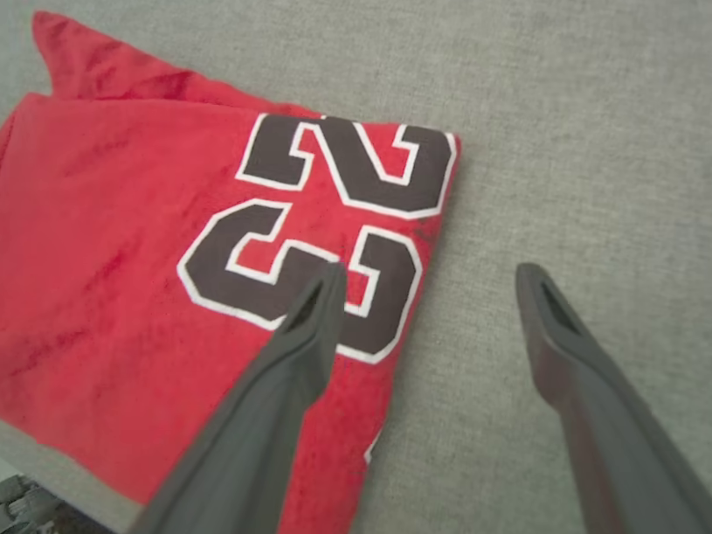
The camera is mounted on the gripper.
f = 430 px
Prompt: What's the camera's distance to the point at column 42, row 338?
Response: about 17.1 cm

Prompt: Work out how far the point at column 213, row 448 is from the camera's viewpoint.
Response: about 6.7 cm

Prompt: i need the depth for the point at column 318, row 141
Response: about 16.3 cm

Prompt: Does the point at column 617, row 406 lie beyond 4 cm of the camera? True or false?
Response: true

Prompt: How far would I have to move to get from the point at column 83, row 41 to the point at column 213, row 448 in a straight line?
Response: about 21.3 cm

